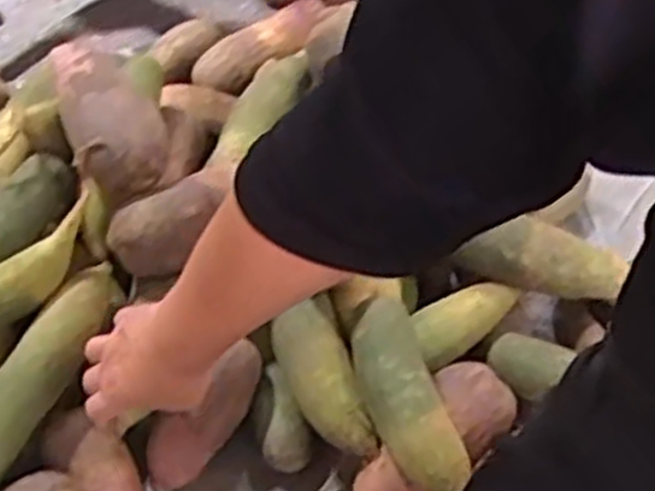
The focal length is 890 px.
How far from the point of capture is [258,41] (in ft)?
3.45

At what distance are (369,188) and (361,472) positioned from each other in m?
0.38

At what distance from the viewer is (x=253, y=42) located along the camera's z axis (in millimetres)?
1053

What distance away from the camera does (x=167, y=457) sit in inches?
28.21

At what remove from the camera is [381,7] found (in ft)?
1.03

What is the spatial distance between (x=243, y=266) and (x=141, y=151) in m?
0.29

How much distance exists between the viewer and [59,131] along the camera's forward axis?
0.76 meters

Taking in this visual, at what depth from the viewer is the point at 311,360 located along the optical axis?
0.73 meters

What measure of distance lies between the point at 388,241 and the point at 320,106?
0.07 m

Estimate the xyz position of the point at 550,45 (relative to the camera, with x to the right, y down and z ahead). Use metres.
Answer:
(0.054, -0.050, 0.240)

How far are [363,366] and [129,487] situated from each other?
211 mm

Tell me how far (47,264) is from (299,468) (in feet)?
0.89

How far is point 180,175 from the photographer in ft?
2.76

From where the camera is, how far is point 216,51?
1.05 m

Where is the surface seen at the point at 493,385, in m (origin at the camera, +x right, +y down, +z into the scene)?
(0.132, 0.117, 0.764)

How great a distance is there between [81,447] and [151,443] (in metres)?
0.06

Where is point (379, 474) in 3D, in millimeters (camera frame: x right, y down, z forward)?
(39, 181, 709)

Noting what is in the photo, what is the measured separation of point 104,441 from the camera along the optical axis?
69.6 centimetres
